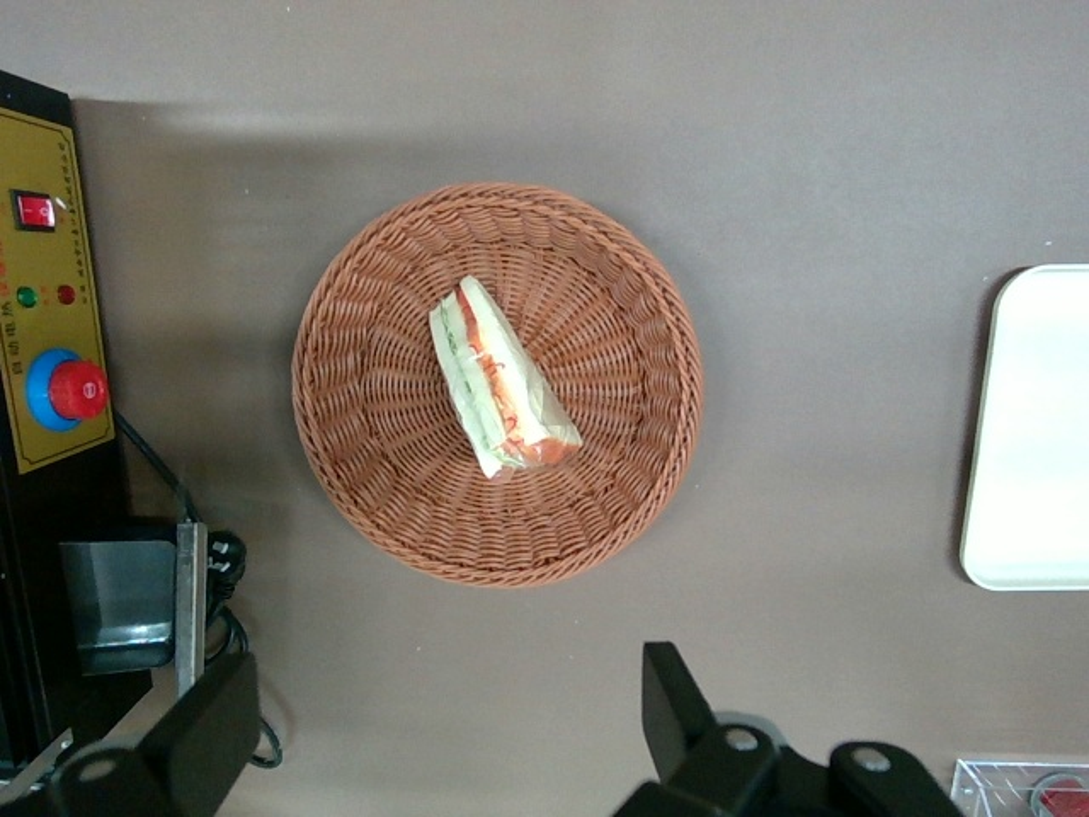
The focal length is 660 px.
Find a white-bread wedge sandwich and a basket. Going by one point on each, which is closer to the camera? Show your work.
White-bread wedge sandwich: pixel (516, 424), depth ≈ 40.2 cm
Basket: pixel (596, 310), depth ≈ 49.2 cm
Comparison: 40.2 < 49.2
Closer: white-bread wedge sandwich
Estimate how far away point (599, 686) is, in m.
0.585
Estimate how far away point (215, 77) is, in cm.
47.5
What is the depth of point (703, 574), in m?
0.558
